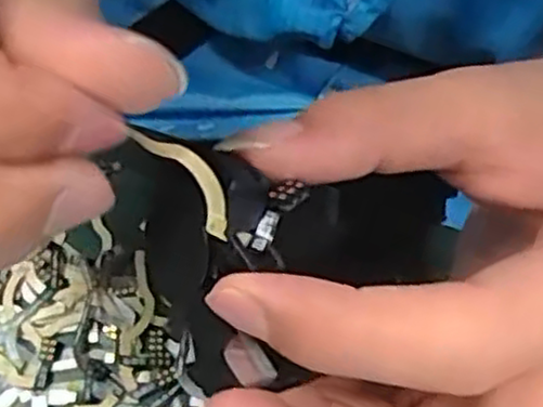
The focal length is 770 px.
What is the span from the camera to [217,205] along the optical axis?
0.475 feet

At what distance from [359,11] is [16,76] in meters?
0.21

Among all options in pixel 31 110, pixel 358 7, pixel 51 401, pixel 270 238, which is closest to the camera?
pixel 31 110

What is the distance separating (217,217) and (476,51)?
0.24 metres

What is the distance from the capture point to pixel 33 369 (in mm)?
268

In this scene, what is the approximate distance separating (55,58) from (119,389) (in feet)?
0.54

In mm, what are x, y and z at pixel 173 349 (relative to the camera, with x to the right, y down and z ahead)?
(-34, 51, 270)

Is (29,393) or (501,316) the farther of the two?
(29,393)

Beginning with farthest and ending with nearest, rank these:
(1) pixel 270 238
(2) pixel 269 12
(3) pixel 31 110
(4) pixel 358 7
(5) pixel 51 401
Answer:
(2) pixel 269 12
(4) pixel 358 7
(5) pixel 51 401
(1) pixel 270 238
(3) pixel 31 110

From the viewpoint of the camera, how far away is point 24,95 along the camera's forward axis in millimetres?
122

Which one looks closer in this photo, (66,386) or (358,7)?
(66,386)

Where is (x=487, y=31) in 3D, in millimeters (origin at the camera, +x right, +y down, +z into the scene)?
(94, -75, 332)

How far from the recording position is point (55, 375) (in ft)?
0.88

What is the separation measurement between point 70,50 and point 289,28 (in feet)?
0.74

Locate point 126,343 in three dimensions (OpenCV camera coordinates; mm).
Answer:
(-50, 49, 269)

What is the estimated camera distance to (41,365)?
0.879 ft

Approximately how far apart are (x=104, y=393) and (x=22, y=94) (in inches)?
6.48

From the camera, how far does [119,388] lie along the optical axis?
10.41 inches

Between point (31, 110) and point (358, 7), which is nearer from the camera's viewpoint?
point (31, 110)

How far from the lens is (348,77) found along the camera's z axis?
41.9 cm

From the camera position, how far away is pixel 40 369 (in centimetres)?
26.8

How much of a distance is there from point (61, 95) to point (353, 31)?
218mm

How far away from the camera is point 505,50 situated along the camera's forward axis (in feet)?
1.09
